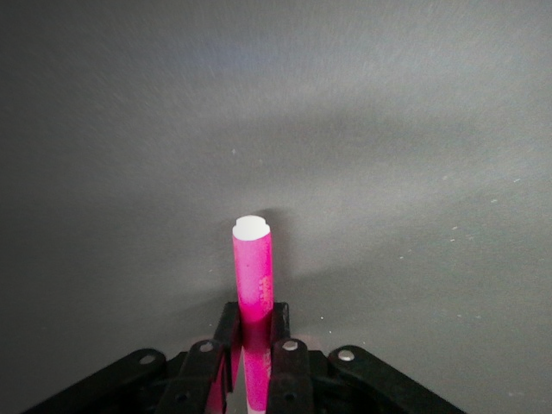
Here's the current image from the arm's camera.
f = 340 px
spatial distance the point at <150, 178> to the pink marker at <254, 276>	6.2 cm
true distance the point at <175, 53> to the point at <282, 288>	11.3 cm
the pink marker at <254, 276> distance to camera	13.5 cm
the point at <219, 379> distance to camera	10.8 cm
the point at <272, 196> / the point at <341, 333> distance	8.2 cm
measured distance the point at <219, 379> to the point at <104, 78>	12.1 cm
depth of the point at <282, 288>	16.3 cm
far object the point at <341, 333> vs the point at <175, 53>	The point at <341, 333>
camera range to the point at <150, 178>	14.5 cm
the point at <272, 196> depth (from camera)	14.8 cm
